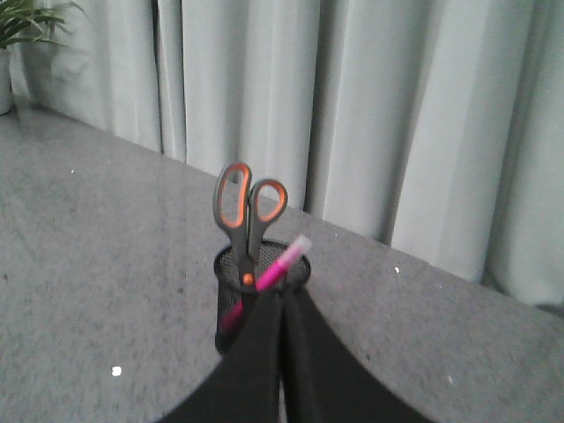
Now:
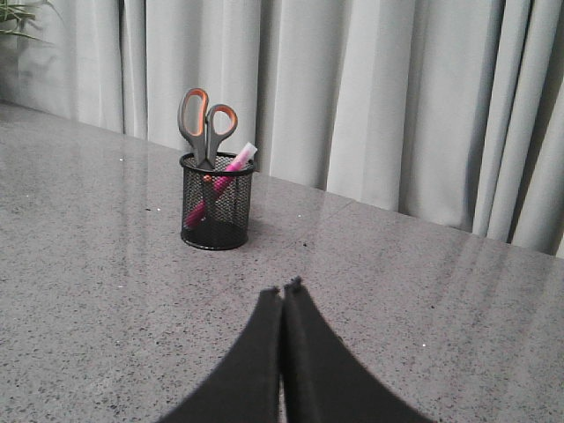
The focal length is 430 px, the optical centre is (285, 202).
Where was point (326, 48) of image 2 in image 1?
[399, 76]
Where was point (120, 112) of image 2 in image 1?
[157, 129]
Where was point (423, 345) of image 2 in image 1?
out of view
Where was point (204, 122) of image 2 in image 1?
[246, 205]
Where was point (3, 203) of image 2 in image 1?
[17, 287]
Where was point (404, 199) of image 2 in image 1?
[491, 263]
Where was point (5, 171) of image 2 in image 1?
[27, 227]
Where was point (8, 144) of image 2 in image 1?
[35, 178]
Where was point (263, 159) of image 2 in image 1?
[316, 197]
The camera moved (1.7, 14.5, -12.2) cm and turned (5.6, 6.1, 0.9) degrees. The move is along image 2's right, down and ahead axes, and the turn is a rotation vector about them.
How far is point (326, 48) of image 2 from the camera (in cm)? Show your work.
Same point in image 1: (399, 76)
Lens distortion: small
With the camera's turn undone = (399, 76) rotated by (-5.6, -6.1, -0.9) degrees = (348, 121)
Disparity in y = 121 − 48 = 73 px
Pixels from centre = 121 − 202 = -81 px
Depth = (focal length × move down − pixels from centre × move ahead) ÷ disparity = (430 × 14.5 − (-81) × (-12.2)) ÷ 73 = (6235 − 988.2) ÷ 73 = 5246.8 ÷ 73 = 71.9 cm
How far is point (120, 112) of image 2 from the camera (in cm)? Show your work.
Same point in image 1: (157, 129)
Lens distortion: small
With the camera's turn undone = (157, 129) rotated by (-5.6, -6.1, -0.9) degrees = (106, 172)
Disparity in y = 172 − 112 = 60 px
Pixels from centre = 172 − 202 = -30 px
Depth = (focal length × move down − pixels from centre × move ahead) ÷ disparity = (430 × 14.5 − (-30) × (-12.2)) ÷ 60 = (6235 − 366) ÷ 60 = 5869 ÷ 60 = 97.8 cm
